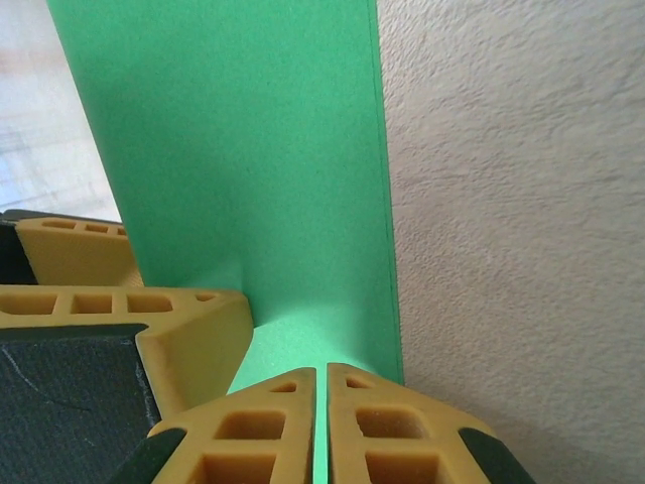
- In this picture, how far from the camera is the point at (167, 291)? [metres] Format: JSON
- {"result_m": 0.100}
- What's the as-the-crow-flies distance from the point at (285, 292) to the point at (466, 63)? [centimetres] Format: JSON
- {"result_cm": 7.0}
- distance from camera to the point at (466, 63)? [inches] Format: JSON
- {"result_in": 2.2}
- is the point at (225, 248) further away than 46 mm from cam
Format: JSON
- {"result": true}
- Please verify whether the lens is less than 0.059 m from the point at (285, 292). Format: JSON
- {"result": false}
